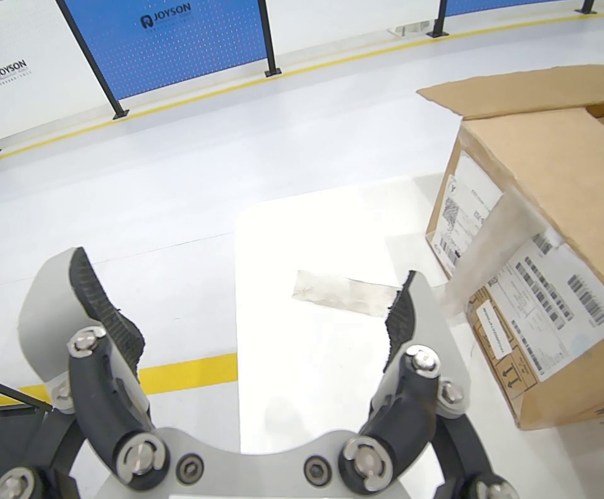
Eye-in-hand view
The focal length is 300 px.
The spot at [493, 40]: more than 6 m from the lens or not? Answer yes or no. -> no
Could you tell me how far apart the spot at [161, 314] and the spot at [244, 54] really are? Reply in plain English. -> Around 2.38 m, point to point.
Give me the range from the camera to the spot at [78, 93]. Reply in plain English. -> The spot at [78, 93] sits about 2.35 m away.
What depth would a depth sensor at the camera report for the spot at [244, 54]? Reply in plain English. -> Roughly 2.53 m.
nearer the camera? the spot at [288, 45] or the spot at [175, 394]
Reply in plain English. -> It's the spot at [175, 394].
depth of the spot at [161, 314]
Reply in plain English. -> It's 1.11 m away.
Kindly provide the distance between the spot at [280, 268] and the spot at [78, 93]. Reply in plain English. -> Roughly 3.06 m in a straight line.
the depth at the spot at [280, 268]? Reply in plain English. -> That's 0.41 m.
